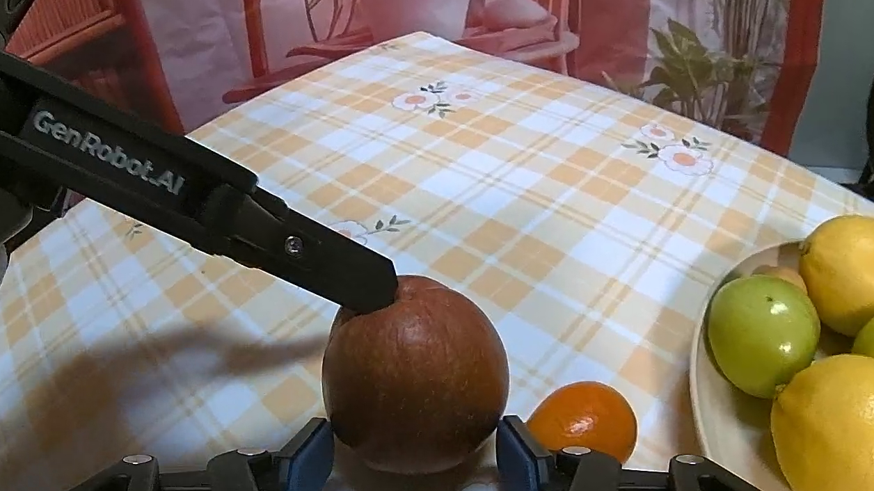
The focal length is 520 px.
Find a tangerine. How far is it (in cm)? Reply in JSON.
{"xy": [584, 414], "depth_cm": 15.3}
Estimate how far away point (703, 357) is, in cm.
17.5
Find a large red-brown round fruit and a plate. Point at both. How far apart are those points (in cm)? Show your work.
Large red-brown round fruit: pixel (414, 373), depth ≈ 12.3 cm
Plate: pixel (731, 420), depth ≈ 16.9 cm
Offset across the image ≈ 12.4 cm
Depth offset = 16.9 - 12.3 = 4.6 cm
Total distance = √(offset across the image² + depth offset²) = √(12.4² + 4.6²) = 13.2 cm
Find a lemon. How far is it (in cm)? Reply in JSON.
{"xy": [851, 423], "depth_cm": 11.2}
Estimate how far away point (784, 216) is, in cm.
25.7
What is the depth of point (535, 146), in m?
0.33
